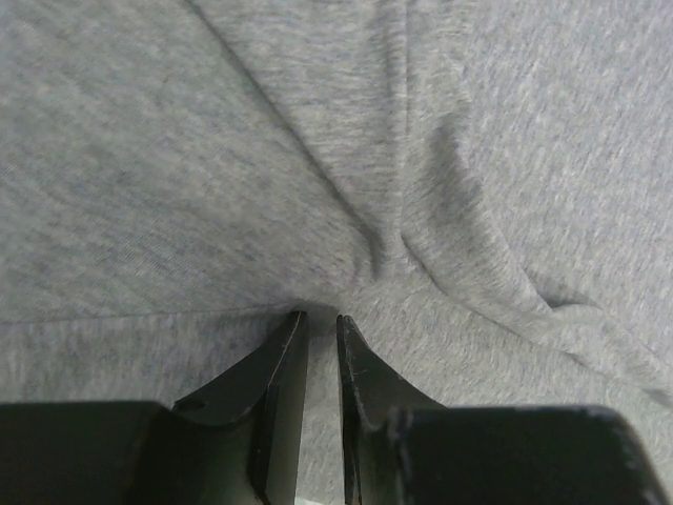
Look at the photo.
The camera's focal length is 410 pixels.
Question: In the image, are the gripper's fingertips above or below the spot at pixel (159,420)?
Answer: The gripper's fingertips appear above the spot at pixel (159,420) in the image.

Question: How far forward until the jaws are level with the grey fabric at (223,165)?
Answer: 2.3 centimeters forward.

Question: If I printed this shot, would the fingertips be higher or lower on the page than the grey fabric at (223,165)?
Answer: In the shot, the fingertips appear lower than the grey fabric at (223,165).

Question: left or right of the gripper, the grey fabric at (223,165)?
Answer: I'm going with left.

